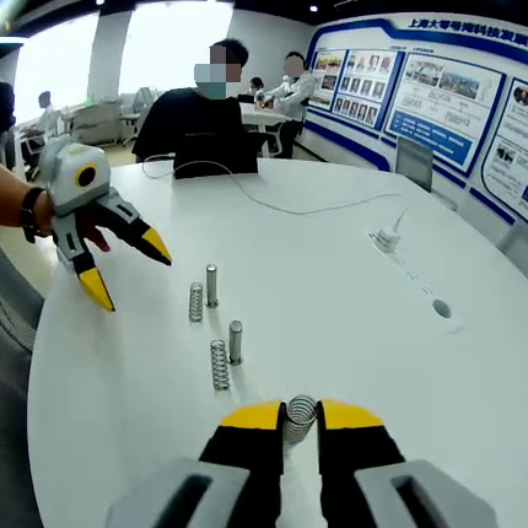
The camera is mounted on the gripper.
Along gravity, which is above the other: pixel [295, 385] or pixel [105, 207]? pixel [105, 207]
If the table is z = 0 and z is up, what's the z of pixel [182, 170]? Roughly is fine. 2 cm
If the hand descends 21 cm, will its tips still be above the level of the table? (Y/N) N
